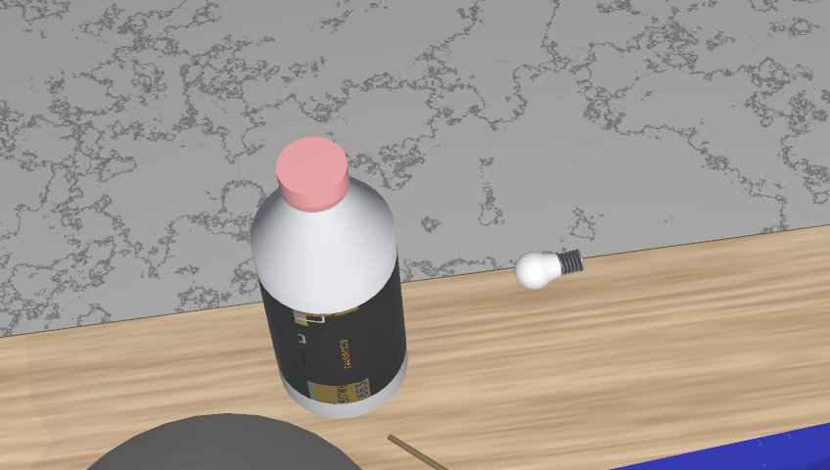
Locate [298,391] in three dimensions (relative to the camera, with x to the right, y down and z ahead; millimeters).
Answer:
(-57, 76, 823)

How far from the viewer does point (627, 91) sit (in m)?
1.784

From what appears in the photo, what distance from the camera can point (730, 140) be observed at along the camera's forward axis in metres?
1.743

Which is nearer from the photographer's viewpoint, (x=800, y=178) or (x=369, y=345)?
(x=369, y=345)

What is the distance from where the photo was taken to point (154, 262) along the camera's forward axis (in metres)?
1.692

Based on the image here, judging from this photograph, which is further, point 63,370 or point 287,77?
point 287,77

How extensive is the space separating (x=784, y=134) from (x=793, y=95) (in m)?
0.053

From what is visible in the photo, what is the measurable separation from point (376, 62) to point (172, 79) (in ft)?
0.717

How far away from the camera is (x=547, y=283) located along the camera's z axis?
860mm

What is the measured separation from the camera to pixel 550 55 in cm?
181.6

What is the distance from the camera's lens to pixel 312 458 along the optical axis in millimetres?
806

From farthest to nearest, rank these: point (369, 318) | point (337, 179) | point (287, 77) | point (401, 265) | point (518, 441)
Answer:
1. point (287, 77)
2. point (401, 265)
3. point (518, 441)
4. point (369, 318)
5. point (337, 179)

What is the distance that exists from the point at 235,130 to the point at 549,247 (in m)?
0.356

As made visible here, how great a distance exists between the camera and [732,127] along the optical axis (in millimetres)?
1752

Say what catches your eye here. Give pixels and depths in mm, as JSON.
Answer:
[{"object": "bottle", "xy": [330, 283], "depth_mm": 734}]

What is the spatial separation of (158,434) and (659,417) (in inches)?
9.51

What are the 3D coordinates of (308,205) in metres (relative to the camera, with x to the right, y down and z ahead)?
(-0.044, -0.012, 0.709)

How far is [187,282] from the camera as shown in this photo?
66.03 inches
